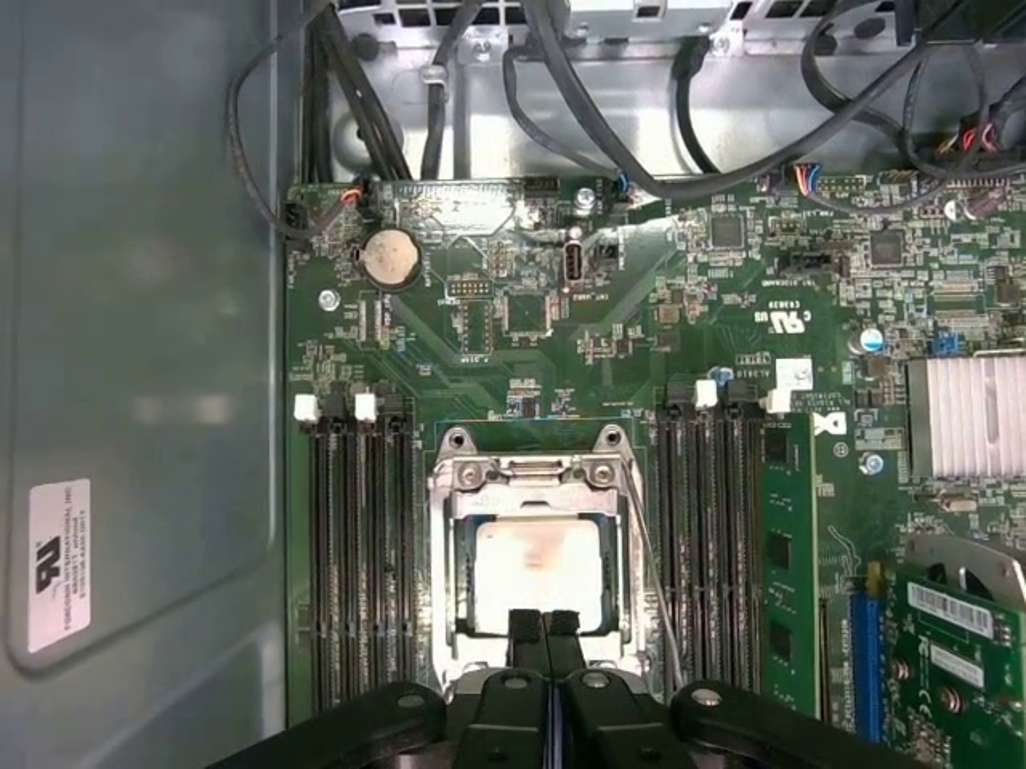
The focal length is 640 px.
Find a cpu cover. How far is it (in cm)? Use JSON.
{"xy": [529, 476], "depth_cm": 22.3}
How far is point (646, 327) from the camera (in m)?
0.231
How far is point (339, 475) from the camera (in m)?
0.227
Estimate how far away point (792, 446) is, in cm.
20.2
